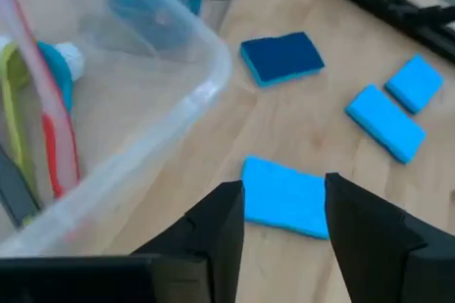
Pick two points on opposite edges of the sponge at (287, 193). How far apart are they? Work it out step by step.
Real span ≈ 6.2 cm
Endpoints: (279, 228), (293, 170)
Span in the image = √((293 − 279)² + (228 − 170)²) = 60 px
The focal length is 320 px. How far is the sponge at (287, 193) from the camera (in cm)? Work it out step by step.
Depth = focal length × real span / span in the image = 320 × 6.2 / 60 = 33.1 cm
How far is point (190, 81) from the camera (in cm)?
36.5
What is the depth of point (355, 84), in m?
0.45
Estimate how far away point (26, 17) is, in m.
0.34
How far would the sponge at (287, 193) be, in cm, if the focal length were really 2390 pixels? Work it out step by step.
Depth = focal length × real span / span in the image = 2390 × 6.2 / 60 = 247.0 cm
